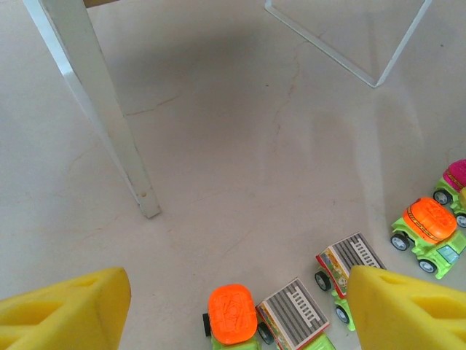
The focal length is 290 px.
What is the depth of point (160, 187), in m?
0.235
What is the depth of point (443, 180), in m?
0.222
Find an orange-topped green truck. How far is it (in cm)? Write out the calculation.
Pixel: (426, 226)
Endpoints: (415, 253), (449, 211)
Span in pixels = √((449 - 415)² + (253 - 211)²) = 54 px
True span ≈ 3.7 cm
Distance from the camera = focal length · true span / span in pixels = 290 · 3.7 / 54 = 19.9 cm
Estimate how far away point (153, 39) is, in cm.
35.2
